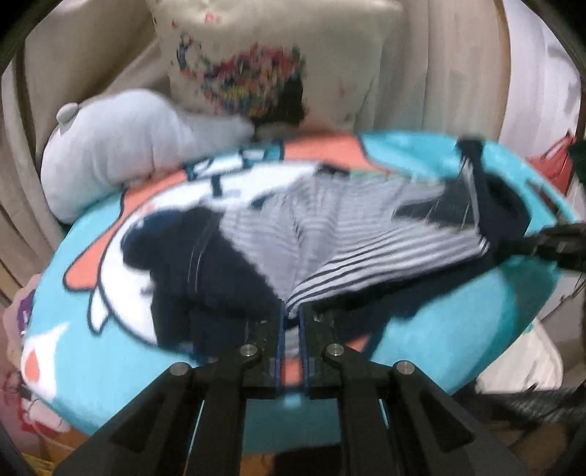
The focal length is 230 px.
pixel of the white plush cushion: (x=128, y=139)
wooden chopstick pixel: Not in frame.
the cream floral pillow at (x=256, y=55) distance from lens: 215 mm.
